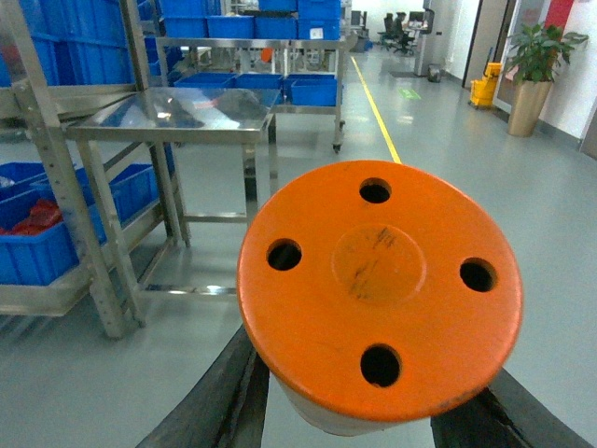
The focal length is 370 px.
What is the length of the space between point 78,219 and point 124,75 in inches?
27.85

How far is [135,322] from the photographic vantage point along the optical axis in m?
1.473

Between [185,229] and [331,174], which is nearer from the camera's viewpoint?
[331,174]

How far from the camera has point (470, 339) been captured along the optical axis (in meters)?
0.064

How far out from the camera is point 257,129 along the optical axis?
103.4cm

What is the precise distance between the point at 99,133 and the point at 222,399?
3.781 ft

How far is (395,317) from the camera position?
6.4cm

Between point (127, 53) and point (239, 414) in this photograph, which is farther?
point (127, 53)

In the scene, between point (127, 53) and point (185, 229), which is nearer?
point (127, 53)

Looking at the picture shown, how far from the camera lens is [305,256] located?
6.6cm

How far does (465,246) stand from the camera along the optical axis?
2.55 inches

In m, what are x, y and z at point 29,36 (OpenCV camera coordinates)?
(-0.656, -0.466, 0.887)

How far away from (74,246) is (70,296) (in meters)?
0.153

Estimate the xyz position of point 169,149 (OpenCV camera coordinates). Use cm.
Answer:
(-60.2, -36.7, 165.1)

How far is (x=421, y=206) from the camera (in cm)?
6.6

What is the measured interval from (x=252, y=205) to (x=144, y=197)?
877 millimetres

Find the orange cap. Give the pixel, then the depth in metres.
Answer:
(378, 290), 0.064 metres

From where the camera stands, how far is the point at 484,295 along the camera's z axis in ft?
0.211
